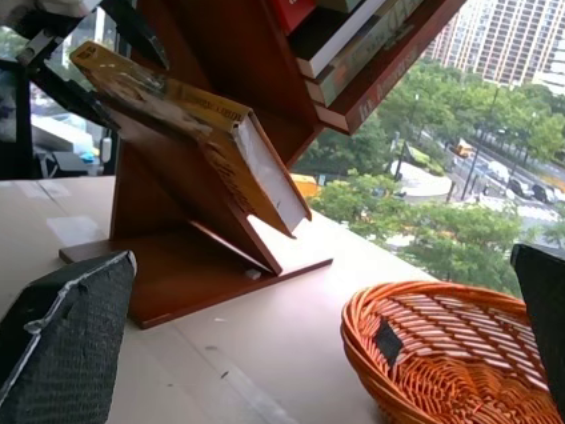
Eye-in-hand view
Prompt: Estimate how far pixel (381, 366) lies from pixel (396, 372) in the physical scene. [cm]
Response: 1.3 centimeters

Prompt: In this picture, how far from the camera is the yellow-gold book near (193, 134)?
Options: 58.9 centimeters | 19.0 centimeters | 40.3 centimeters | 27.7 centimeters
Response: 40.3 centimeters

Prompt: What's the camera's distance to pixel (95, 362)?
Options: 11.8 centimeters | 8.3 centimeters
Response: 8.3 centimeters

Prompt: What's the camera depth reading for pixel (381, 366)?
Options: 70.2 centimeters | 42.8 centimeters
Response: 42.8 centimeters

